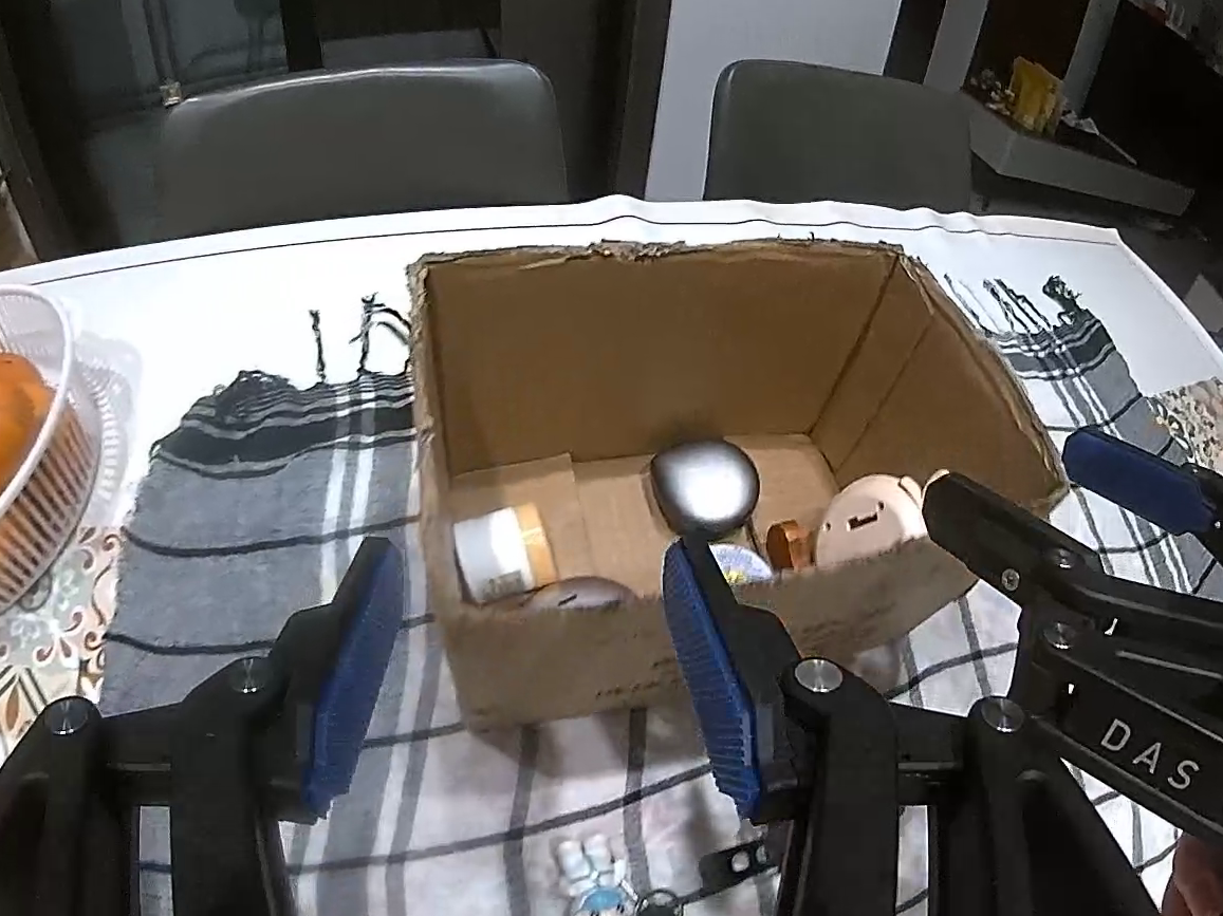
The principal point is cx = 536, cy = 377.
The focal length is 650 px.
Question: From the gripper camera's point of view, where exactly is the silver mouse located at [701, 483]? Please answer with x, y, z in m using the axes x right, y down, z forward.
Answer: 0.086, 0.048, 0.322

